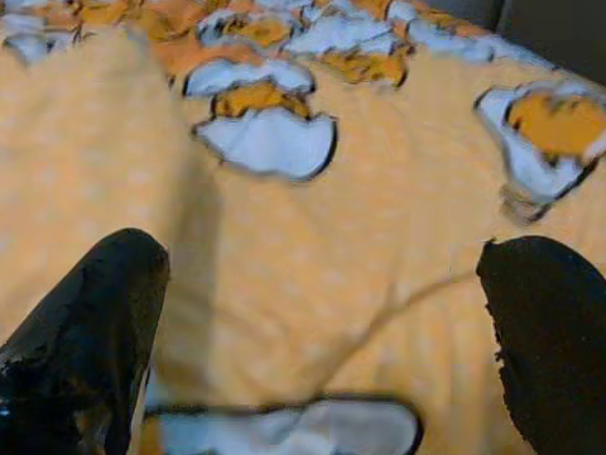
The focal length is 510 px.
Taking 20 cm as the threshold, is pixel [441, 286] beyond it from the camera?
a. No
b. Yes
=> b.
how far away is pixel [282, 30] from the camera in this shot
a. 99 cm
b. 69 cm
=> b.
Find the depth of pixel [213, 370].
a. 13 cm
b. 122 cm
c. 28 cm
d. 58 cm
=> c.
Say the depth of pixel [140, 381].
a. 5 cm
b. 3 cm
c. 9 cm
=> c.
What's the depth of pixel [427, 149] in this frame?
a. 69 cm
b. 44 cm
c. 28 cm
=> b.
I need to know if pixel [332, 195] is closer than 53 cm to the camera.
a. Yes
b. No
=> a.
